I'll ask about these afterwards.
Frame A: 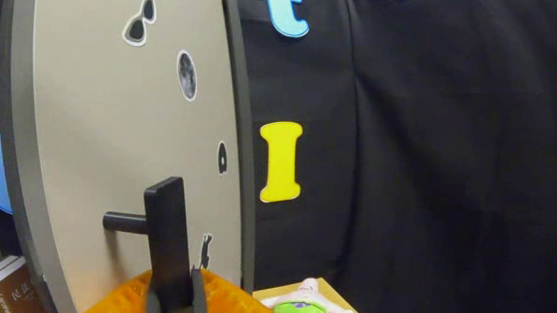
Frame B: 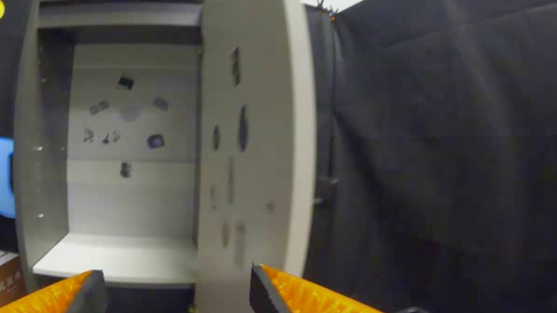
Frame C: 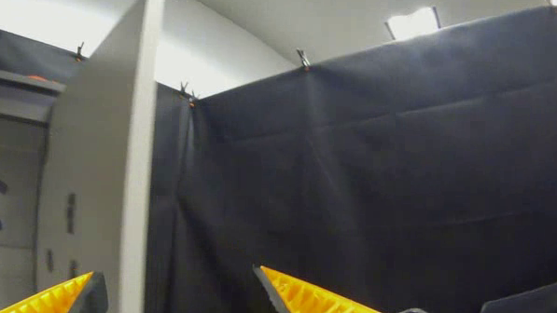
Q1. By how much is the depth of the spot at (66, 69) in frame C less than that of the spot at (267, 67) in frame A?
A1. 0.32 metres

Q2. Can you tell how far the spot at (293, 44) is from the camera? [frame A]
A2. 1.21 metres

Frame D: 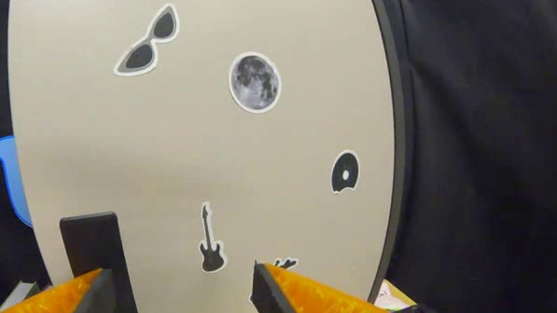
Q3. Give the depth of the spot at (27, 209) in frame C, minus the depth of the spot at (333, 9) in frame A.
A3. -0.73 metres

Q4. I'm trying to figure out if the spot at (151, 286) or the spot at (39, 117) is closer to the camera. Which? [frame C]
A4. The spot at (39, 117)

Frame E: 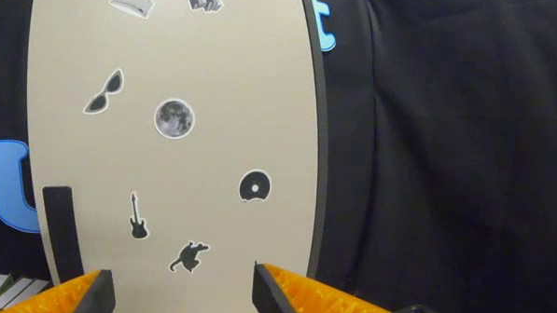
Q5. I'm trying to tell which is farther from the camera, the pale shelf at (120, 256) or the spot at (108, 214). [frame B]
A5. The spot at (108, 214)

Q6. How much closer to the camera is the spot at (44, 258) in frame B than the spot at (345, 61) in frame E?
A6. 0.80 metres

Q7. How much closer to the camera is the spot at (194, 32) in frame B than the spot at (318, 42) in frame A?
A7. 0.77 metres

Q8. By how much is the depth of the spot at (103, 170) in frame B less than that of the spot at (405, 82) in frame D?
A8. 0.49 metres

